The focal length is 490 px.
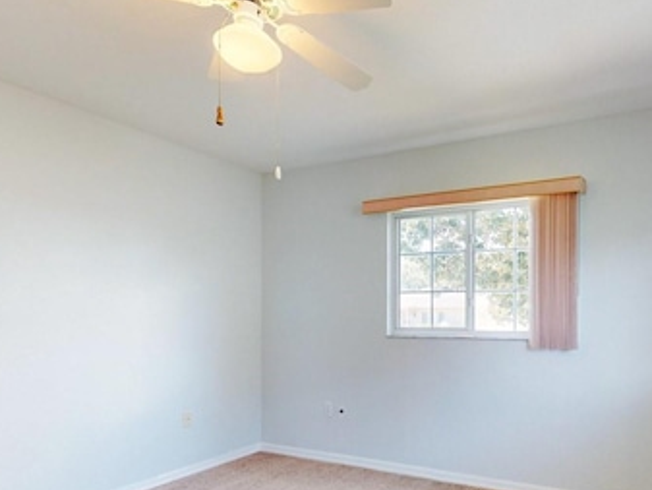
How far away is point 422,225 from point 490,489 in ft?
6.44

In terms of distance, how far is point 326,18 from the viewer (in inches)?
89.4

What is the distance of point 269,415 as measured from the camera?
4.29 metres

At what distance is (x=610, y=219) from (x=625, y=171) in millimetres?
306

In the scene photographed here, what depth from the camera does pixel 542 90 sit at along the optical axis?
265 cm

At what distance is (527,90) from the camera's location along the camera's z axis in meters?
2.67

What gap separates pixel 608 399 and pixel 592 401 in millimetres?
94

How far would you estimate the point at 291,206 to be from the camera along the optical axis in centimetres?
440

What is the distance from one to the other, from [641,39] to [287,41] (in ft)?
5.12

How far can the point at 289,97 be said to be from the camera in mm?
3090

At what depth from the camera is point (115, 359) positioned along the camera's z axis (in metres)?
3.49

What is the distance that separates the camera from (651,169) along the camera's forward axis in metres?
2.65

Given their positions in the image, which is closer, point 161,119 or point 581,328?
point 581,328

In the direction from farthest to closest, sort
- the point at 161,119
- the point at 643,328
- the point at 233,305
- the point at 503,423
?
the point at 233,305
the point at 161,119
the point at 503,423
the point at 643,328

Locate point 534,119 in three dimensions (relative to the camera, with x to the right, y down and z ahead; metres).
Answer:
(1.35, -0.80, 3.02)

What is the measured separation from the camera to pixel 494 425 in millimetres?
3030

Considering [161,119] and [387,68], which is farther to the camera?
[161,119]

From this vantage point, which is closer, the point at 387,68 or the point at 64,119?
the point at 387,68

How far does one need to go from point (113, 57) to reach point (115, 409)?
210 cm

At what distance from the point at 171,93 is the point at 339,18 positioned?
1303 millimetres

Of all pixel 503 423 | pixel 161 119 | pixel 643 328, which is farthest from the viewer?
pixel 161 119

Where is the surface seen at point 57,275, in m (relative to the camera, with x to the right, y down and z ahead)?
(-1.51, 0.22, 3.30)

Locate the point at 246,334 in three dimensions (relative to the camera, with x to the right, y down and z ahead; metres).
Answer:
(-0.62, 0.79, 4.33)
